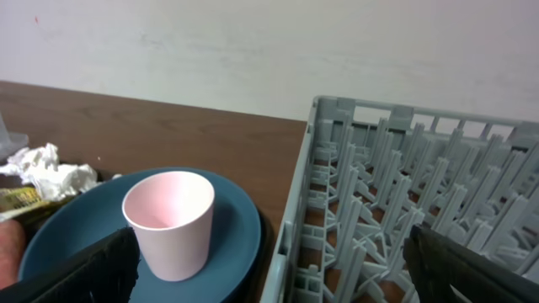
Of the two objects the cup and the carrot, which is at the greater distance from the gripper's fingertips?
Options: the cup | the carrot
the carrot
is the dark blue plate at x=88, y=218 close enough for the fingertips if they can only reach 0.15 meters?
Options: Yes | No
No
